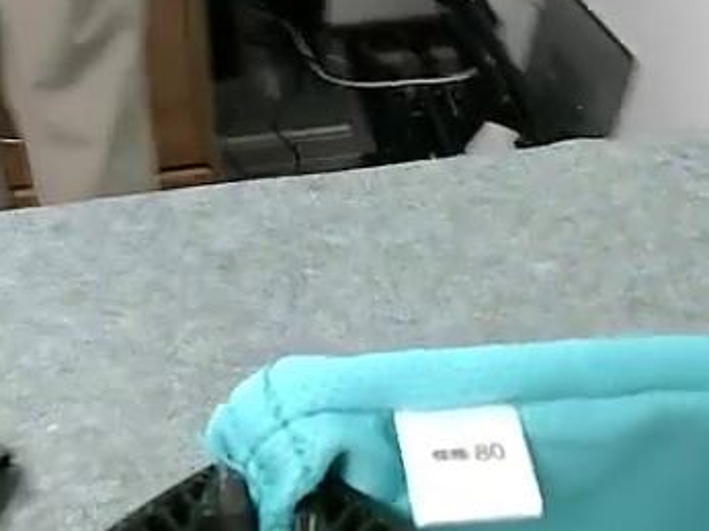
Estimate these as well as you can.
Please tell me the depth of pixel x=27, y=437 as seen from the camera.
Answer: 48.2 centimetres
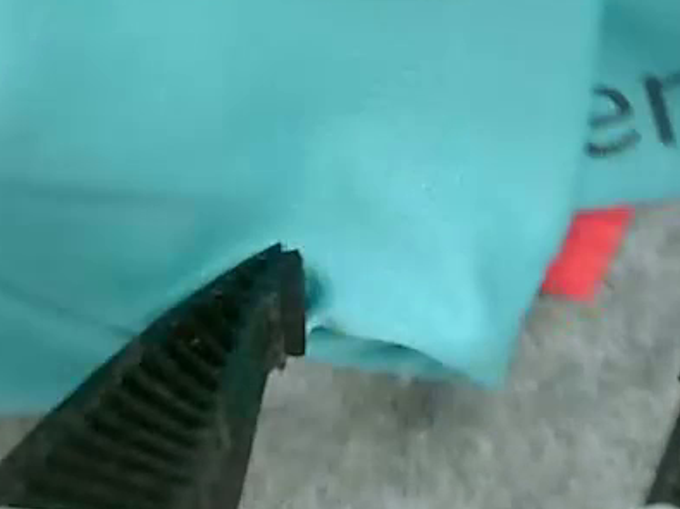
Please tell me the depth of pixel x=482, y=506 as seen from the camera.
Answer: 19.2 centimetres
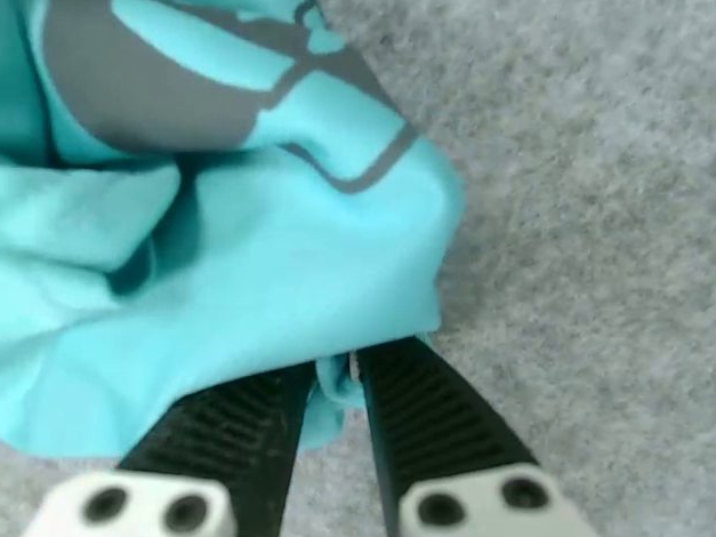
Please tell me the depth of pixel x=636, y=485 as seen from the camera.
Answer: 18.3 centimetres
